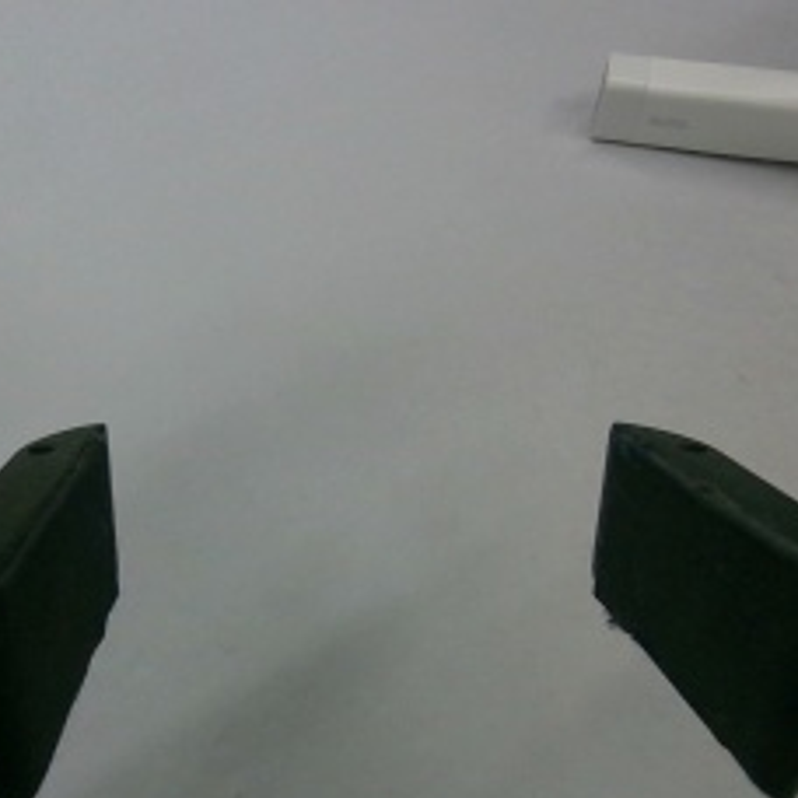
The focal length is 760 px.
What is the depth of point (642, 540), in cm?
8.7
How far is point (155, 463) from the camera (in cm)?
17.0
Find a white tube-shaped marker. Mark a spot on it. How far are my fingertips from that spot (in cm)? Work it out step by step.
Where the fingertips would meet: at (358, 471), depth ≈ 11.4 cm
White tube-shaped marker: at (719, 110), depth ≈ 22.3 cm
Forward = object depth - fingertip depth = 22.3 - 11.4 = 10.9 cm
Right of the fingertips ≈ 11.6 cm
Down from the fingertips ≈ -9.9 cm
Distance = √(forward² + right² + down²) = √(10.9² + 11.6² + (-9.9)²) = 18.7 cm
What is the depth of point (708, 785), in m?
0.129
